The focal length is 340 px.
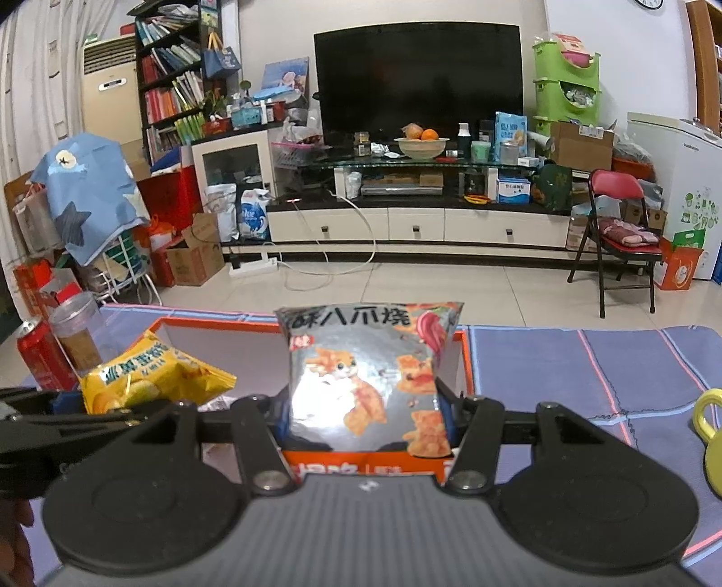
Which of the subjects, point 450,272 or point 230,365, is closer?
point 230,365

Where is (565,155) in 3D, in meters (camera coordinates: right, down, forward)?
(0.889, -0.673, 1.269)

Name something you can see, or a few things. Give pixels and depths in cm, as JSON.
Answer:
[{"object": "yellow bag", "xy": [149, 376], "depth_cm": 16.4}, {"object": "red folding chair", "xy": [617, 184], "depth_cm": 105.3}]

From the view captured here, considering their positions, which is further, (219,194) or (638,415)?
(219,194)

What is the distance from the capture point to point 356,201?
1.473 meters

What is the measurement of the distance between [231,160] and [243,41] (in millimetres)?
993

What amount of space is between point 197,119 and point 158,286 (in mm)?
1043

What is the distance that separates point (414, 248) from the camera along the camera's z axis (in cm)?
148.3

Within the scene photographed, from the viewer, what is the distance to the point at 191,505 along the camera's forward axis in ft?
0.142

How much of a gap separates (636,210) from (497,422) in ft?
5.395

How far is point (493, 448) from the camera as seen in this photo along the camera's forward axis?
6.7 centimetres

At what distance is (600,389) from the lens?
0.995 ft

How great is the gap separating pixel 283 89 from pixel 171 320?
1896mm

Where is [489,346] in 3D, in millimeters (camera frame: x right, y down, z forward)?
(141, 56, 389)

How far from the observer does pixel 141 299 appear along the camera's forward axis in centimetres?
134.1

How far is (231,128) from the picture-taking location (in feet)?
4.863

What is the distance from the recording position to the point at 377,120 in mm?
1516

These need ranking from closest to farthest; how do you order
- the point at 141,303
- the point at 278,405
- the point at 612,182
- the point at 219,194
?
the point at 278,405, the point at 612,182, the point at 141,303, the point at 219,194
